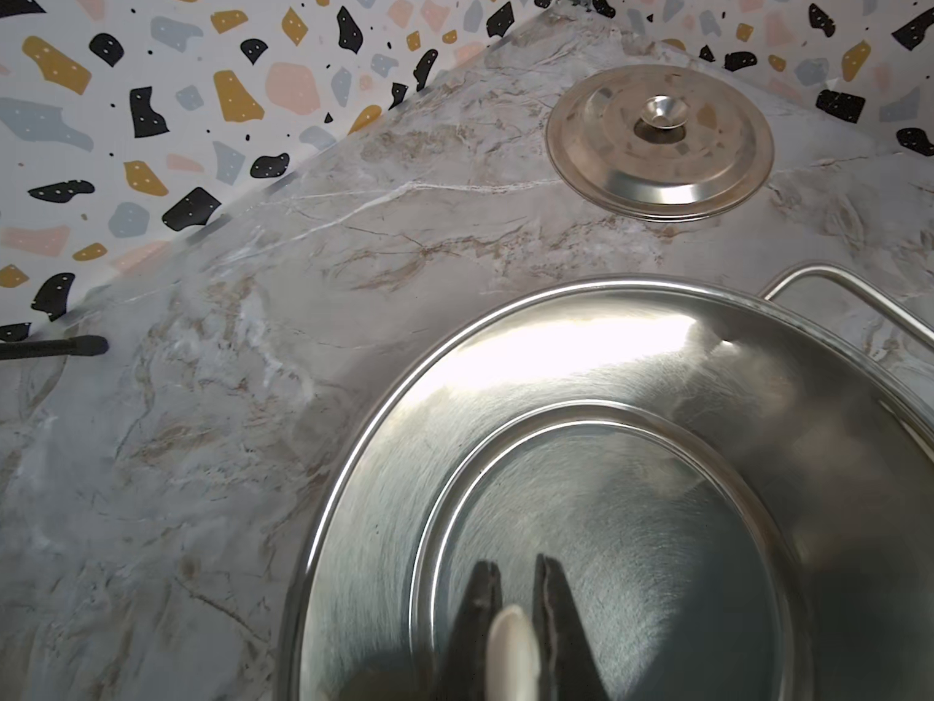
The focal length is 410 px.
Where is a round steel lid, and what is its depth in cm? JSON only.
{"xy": [659, 141], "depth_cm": 46.7}
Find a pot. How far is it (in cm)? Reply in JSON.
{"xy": [791, 543], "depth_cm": 25.9}
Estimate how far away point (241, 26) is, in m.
0.408
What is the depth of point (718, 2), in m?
0.563
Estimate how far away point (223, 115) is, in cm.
43.7
